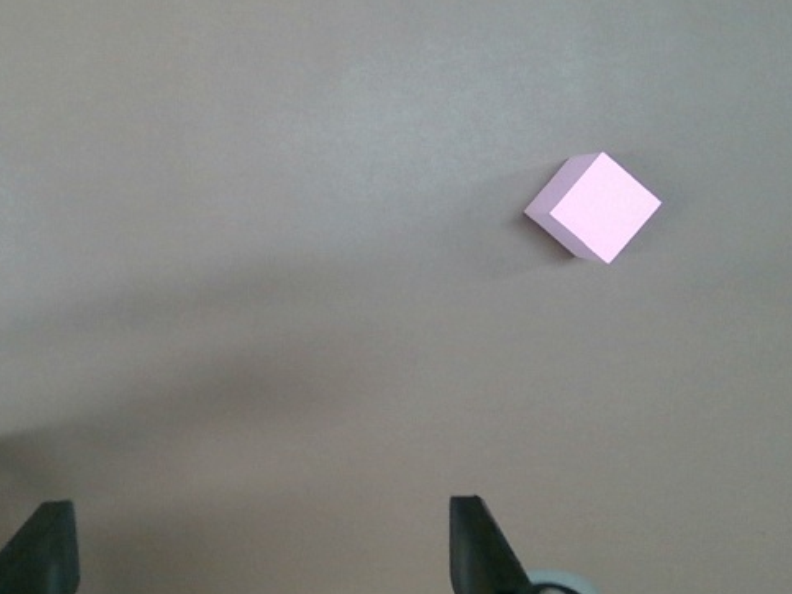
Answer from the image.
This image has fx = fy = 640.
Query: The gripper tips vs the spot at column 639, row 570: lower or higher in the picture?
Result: higher
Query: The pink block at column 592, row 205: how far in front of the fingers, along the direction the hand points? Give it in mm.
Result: 312
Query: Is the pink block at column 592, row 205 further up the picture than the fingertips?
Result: yes
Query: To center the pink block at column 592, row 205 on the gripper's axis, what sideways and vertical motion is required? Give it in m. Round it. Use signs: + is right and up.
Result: (+0.22, +0.07)
